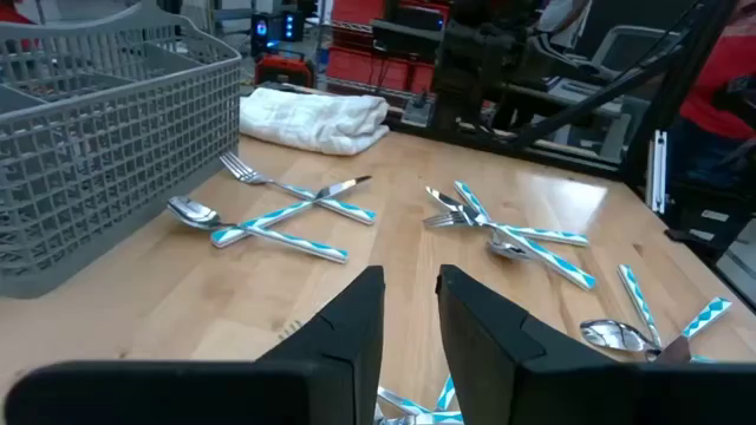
Pulling the basket @ column 79, row 161 toward the side edge of the photo it's farthest from: left or right? Format: JSON

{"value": "right"}

Answer true or false: in the wrist camera view, the gripper is to the left of the fork @ column 248, row 176. Format: JSON

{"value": "false"}

If a laser pointer held at the teal-and-white handled utensil @ column 545, row 235 put its dot on the fork @ column 248, row 176, in which direction across the image was it shining, left or right? Format: JSON

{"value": "left"}

If this photo were printed on thin paper, held up to a light and viewed from the back, on which side would the patterned handle @ column 626, row 272 be: left or right? Format: JSON

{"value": "left"}

